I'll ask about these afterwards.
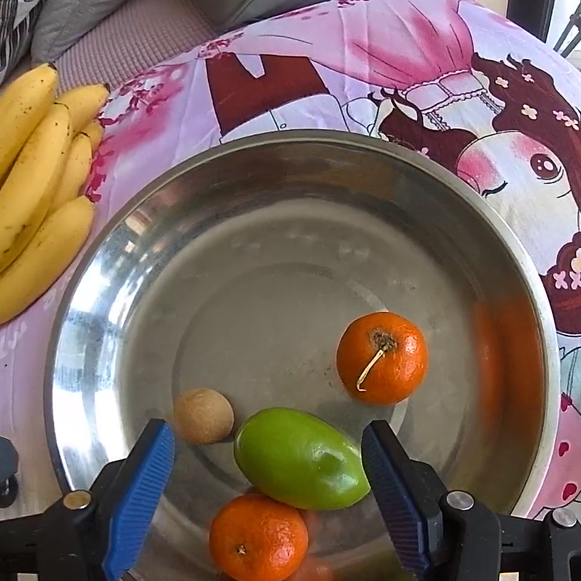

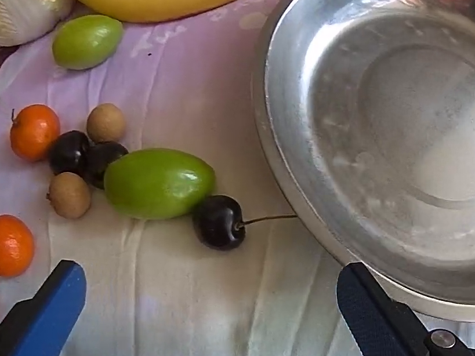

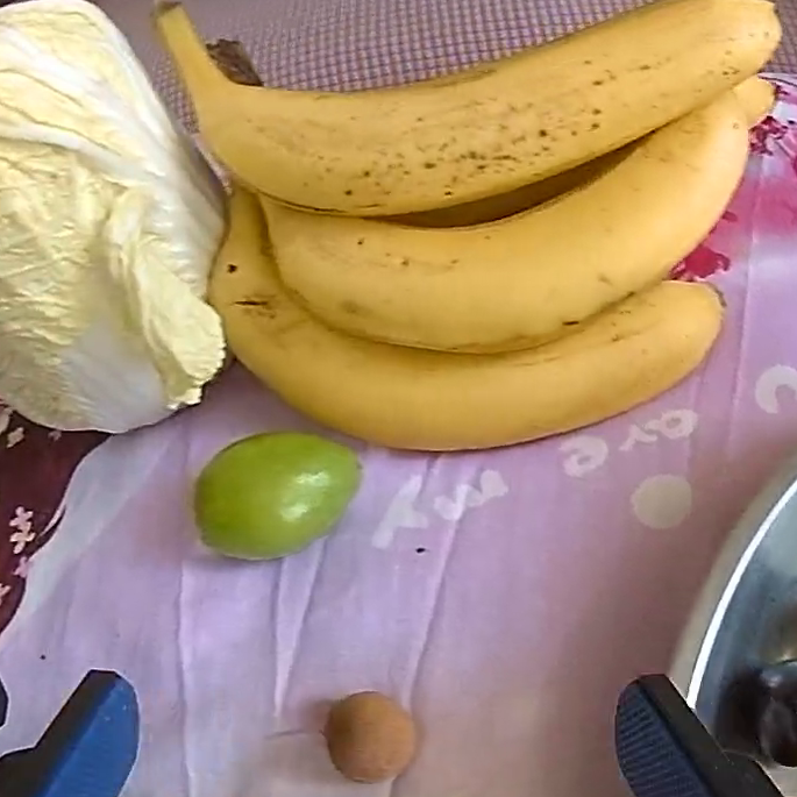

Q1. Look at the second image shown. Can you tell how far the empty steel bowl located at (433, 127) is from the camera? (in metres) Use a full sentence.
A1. Relative to the camera, the empty steel bowl located at (433, 127) sits at a depth of 0.181 m.

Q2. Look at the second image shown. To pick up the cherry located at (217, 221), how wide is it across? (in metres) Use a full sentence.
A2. The span of the cherry located at (217, 221) from edge to edge is 0.024 m.

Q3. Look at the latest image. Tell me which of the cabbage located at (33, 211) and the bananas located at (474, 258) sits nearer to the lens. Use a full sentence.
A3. Between the bananas located at (474, 258) and the cabbage located at (33, 211), the nearer to the camera turns out to be the cabbage.

